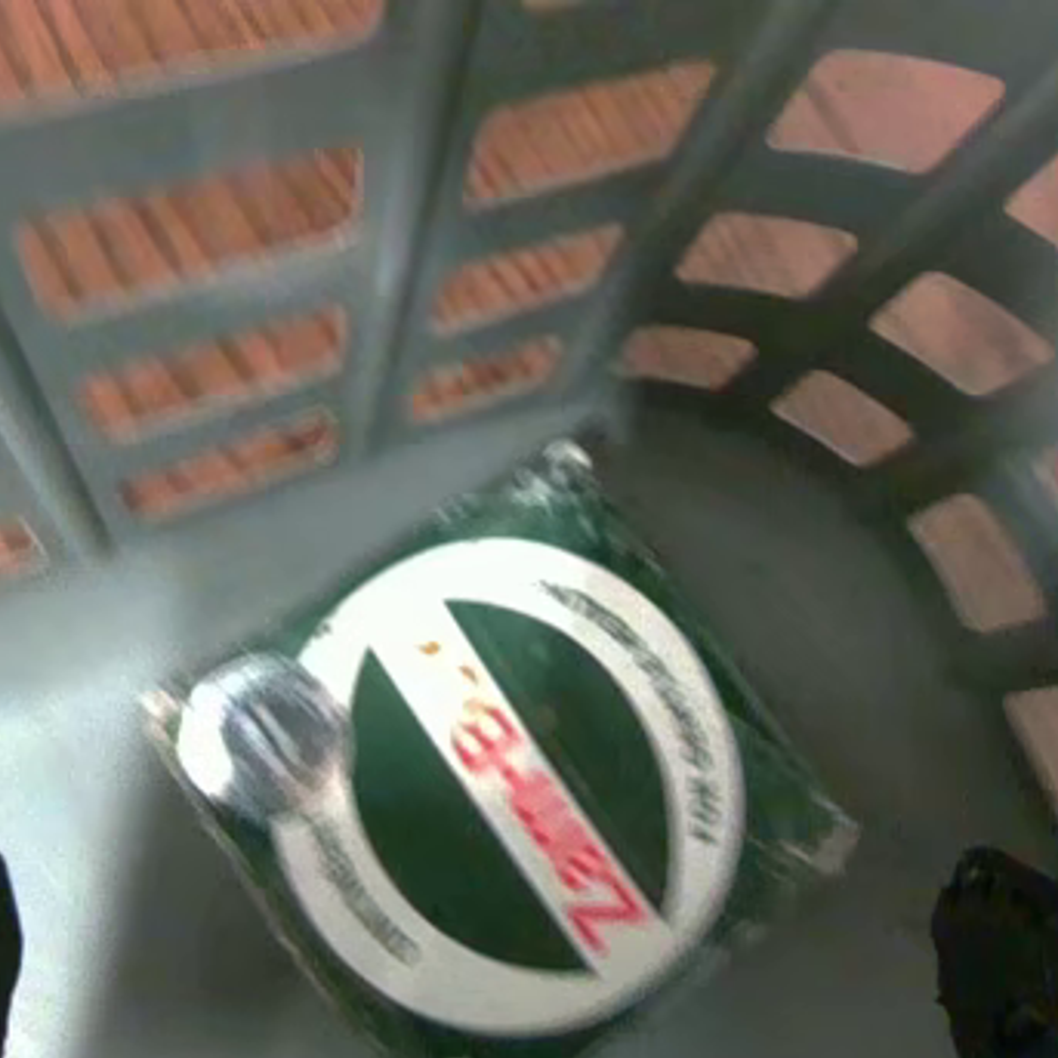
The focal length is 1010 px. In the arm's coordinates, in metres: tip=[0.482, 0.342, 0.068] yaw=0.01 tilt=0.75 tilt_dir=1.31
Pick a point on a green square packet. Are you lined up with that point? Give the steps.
Green square packet: pixel (510, 757)
Spot straight below the gripper: (414, 895)
Error right in the picture: about 0.011 m
Error up in the picture: about 0.016 m
Picture right, in the arm's axes = (cos(yaw), sin(yaw)) = (cos(0.01), sin(0.01)) = (1.000, 0.010)
Picture up, in the arm's axes = (-sin(yaw), cos(yaw)) = (-0.010, 1.000)
Move = error right * picture right + error up * picture up = 0.011 * (1.000, 0.010) + 0.016 * (-0.010, 1.000) = (0.011, 0.016) m
Goal = tip + move = (0.482, 0.342) + (0.011, 0.016) = (0.493, 0.358) m
Length of the move = sqrt(0.011^2 + 0.016^2) = 0.019 m
Lined up (within 0.02 m)? 0.019 < 0.02, so yes
